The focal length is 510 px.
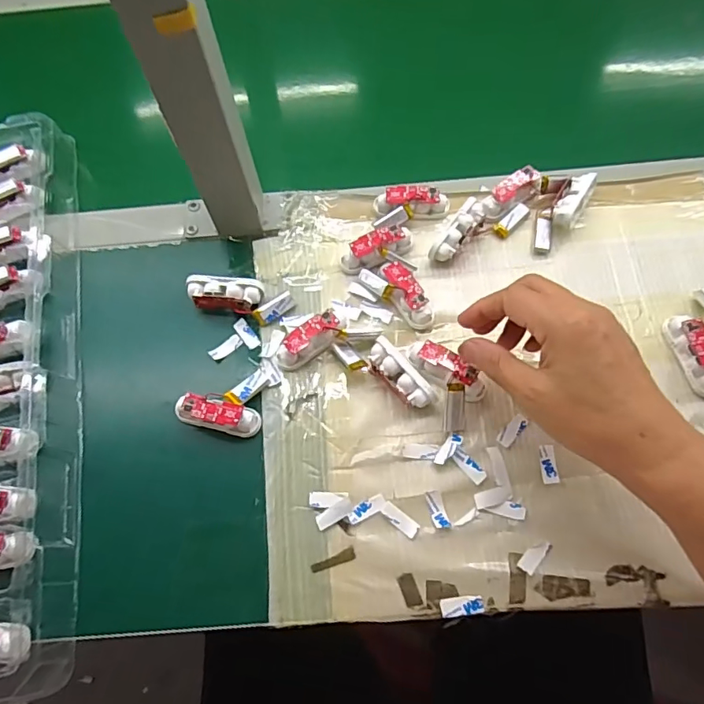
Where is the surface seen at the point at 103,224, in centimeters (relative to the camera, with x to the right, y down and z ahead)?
(-22.1, -11.3, 44.6)

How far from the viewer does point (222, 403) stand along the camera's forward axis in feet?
1.178

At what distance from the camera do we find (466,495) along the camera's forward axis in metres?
0.342

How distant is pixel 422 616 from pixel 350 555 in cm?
5.7

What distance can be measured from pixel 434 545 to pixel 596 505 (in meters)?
0.110

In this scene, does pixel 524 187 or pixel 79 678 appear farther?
pixel 79 678

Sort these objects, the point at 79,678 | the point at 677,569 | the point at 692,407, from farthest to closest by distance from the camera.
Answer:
the point at 79,678
the point at 692,407
the point at 677,569

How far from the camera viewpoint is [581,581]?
31.7 cm

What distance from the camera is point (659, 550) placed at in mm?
324

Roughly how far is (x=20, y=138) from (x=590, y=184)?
1.668 feet

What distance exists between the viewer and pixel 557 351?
28.3cm

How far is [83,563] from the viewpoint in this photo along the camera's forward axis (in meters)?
0.330

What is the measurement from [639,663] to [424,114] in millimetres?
1246

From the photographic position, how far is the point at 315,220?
43.4cm

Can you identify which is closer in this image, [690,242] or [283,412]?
[283,412]

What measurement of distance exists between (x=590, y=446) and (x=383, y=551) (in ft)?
0.473

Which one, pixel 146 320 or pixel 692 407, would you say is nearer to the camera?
pixel 692 407

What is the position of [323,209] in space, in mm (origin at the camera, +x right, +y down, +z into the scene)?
(-25, -122, 436)

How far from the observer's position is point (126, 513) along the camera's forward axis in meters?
0.349

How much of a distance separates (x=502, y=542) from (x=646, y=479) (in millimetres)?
104

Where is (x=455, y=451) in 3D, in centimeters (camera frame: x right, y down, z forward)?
(7.2, 6.9, 35.2)

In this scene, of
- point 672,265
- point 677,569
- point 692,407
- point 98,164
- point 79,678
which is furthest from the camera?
point 98,164

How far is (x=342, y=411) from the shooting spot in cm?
36.9
